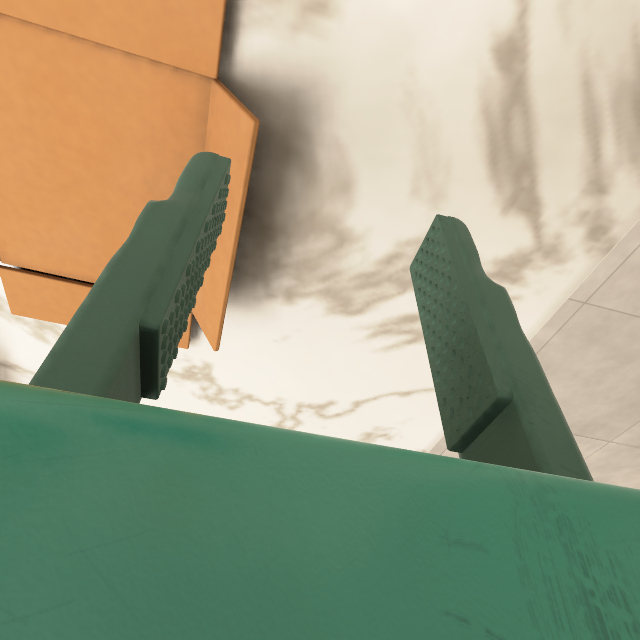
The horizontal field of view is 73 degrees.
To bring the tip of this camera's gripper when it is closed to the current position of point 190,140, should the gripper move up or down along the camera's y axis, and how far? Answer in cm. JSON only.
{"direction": "up", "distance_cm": 3.7}

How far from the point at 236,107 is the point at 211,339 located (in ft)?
0.373

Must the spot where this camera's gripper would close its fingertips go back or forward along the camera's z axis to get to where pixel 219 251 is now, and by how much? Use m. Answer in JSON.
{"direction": "forward", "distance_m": 0.048}

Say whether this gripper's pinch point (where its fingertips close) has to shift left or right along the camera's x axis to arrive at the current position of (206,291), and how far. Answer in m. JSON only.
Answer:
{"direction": "left", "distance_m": 0.059}

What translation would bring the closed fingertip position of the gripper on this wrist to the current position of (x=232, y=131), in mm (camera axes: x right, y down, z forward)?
(-34, -31, 15)

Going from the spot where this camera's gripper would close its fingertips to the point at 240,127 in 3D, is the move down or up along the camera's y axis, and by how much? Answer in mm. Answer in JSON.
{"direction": "up", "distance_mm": 30}

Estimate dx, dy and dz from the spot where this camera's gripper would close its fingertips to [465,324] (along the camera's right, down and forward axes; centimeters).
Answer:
(3.1, 3.8, -4.0)

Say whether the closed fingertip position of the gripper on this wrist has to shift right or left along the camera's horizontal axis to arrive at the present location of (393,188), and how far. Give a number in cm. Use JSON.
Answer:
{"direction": "right", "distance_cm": 3.1}

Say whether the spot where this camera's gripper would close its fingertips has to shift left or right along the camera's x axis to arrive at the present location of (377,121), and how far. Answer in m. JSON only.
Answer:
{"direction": "right", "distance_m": 0.021}

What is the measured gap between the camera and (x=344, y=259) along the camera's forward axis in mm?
224

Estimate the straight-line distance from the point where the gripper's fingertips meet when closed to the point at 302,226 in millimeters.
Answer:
72

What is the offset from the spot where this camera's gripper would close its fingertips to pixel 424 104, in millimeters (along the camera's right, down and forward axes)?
(39, -48, 30)

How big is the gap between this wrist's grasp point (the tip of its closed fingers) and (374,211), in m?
0.069

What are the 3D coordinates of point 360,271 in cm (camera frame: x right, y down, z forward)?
(2.1, -2.6, 23.0)

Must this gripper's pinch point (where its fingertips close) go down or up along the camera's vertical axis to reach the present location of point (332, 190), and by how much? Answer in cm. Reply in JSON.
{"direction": "up", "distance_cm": 2.2}

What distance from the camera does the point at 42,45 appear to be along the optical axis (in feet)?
0.514

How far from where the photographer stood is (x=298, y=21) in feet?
0.505

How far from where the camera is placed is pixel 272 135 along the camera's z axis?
18.2 centimetres
